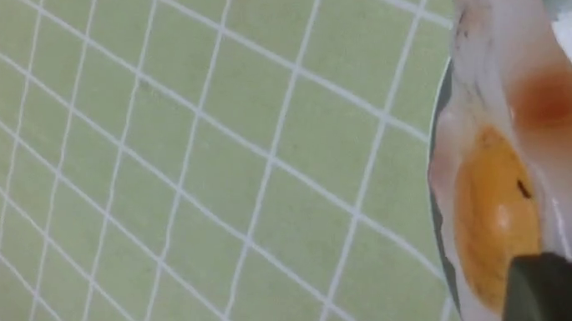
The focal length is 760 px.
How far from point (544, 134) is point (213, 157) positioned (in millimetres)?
253

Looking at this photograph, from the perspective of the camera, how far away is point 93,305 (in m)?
0.420

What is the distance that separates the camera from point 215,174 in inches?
13.62

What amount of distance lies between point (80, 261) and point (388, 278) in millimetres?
210

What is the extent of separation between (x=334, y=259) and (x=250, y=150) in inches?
2.47

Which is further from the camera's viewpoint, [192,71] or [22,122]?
[22,122]

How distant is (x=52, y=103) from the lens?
43.8 cm

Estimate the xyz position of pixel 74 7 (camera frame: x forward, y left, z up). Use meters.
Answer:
(0.417, 0.118, 0.085)

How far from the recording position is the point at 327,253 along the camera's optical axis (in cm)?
30.3

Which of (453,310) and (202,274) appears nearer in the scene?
(453,310)

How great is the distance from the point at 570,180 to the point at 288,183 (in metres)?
0.218

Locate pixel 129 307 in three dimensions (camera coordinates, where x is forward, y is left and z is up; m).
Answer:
(0.398, 0.081, -0.077)

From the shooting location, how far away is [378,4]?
279 millimetres

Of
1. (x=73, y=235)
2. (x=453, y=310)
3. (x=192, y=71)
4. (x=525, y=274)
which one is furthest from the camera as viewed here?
(x=73, y=235)

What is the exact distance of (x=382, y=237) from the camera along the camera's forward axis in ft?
0.933

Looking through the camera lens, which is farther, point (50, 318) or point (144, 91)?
point (50, 318)

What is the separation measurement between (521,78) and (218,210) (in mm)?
253

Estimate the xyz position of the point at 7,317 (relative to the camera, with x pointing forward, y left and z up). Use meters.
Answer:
(0.488, 0.178, -0.100)

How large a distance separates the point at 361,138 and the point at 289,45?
2.09 inches

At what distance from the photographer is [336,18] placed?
294 mm

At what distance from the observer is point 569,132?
102 millimetres

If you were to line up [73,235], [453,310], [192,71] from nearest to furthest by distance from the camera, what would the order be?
1. [453,310]
2. [192,71]
3. [73,235]

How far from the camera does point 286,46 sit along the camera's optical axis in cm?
31.2
